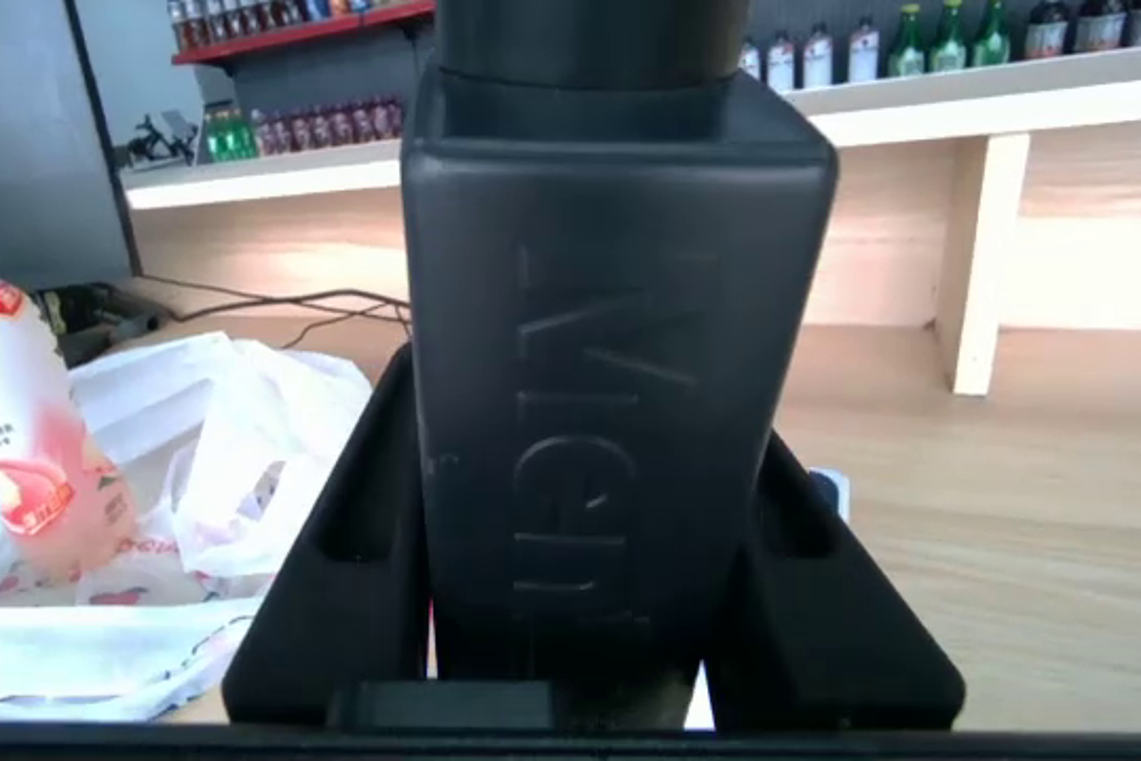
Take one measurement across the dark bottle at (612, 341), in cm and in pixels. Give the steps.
Real size ≈ 3.4 cm
Endpoints: (415, 341), (793, 341)
Size in pixels = 793 − 415 = 378 px
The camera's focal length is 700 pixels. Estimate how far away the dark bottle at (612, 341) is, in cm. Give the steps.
Depth = focal length × real size ÷ size in pixels = 700 × 3.4 ÷ 378 = 6.3 cm
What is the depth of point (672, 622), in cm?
8.2
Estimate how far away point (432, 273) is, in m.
0.059
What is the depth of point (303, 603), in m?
0.072
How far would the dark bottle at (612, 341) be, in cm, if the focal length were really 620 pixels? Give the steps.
Depth = focal length × real size ÷ size in pixels = 620 × 3.4 ÷ 378 = 5.6 cm
